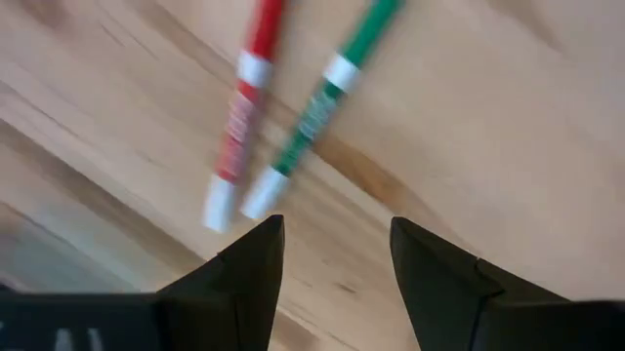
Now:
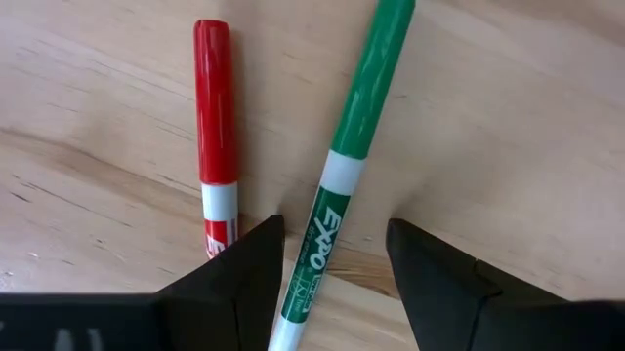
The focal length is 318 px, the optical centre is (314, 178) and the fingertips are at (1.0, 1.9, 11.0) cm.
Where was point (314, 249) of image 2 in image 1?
[306, 119]
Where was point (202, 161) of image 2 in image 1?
[250, 36]
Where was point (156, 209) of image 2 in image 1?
[202, 65]
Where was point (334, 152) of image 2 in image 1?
[341, 57]
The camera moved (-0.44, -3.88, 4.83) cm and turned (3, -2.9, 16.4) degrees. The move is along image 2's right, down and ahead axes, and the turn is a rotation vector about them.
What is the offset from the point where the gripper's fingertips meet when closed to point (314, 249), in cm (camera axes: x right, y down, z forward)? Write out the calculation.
Match in image 1: (306, 119)
Lens distortion: small
Without the rotation = (306, 119) rotated by (-3, 2.9, -16.4) degrees = (308, 138)
Shift in y = 138 - 249 = -111 px
Pixels from centre = 138 - 178 = -40 px
Depth = (focal length · move down - pixels from centre · move ahead) / shift = (318 · (-3.88) - (-40) · 4.83) / (-111) = (-1233.84 - (-193.2)) / (-111) = -1040.64 / (-111) = 9.4 cm
Right of the camera = (x - centre x) · depth / focal length = (314 - 314) · 9.4 / 318 = 0.0 cm
Down from the camera = (y - centre y) · depth / focal length = (249 - 178) · 9.4 / 318 = 2.1 cm
Offset = (right, down, depth) - fingertips = (0.0, 2.1, 9.4) - (1.0, 1.9, 11.0) = (-1.0, 0.2, -1.6) cm
Is that point where the fingertips would close? yes
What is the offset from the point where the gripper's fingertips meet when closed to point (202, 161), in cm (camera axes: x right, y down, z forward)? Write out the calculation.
Match in image 1: (250, 36)
Lens distortion: small
Without the rotation = (250, 36) rotated by (-3, 2.9, -16.4) degrees = (234, 77)
Shift in y = 77 - 161 = -84 px
Pixels from centre = 77 - 178 = -101 px
Depth = (focal length · move down - pixels from centre · move ahead) / shift = (318 · (-3.88) - (-101) · 4.83) / (-84) = (-1233.84 - (-487.83)) / (-84) = -746.01 / (-84) = 8.9 cm
Right of the camera = (x - centre x) · depth / focal length = (202 - 314) · 8.9 / 318 = -3.1 cm
Down from the camera = (y - centre y) · depth / focal length = (161 - 178) · 8.9 / 318 = -0.5 cm
Offset = (right, down, depth) - fingertips = (-3.1, -0.5, 8.9) - (1.0, 1.9, 11.0) = (-4.1, -2.4, -2.1) cm
Is that point where the fingertips would close? no
